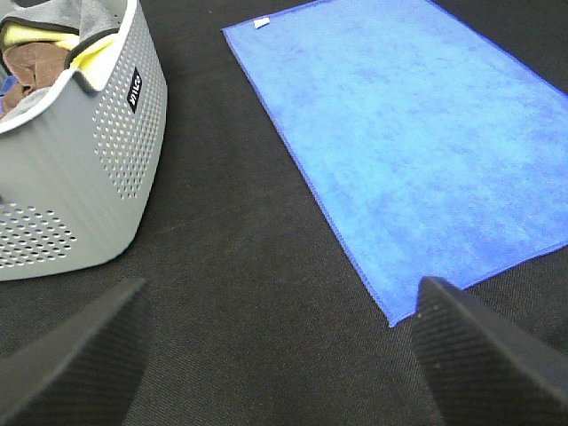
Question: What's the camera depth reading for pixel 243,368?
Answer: That's 36.6 centimetres.

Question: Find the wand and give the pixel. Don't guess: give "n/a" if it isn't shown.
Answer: n/a

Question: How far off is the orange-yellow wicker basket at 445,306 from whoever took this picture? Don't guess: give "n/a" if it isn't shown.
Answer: n/a

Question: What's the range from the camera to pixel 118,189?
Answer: I'd estimate 42.3 centimetres.

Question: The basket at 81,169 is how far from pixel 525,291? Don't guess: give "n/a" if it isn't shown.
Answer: Around 39.1 centimetres.

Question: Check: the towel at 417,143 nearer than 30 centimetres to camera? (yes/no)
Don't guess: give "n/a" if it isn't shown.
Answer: no

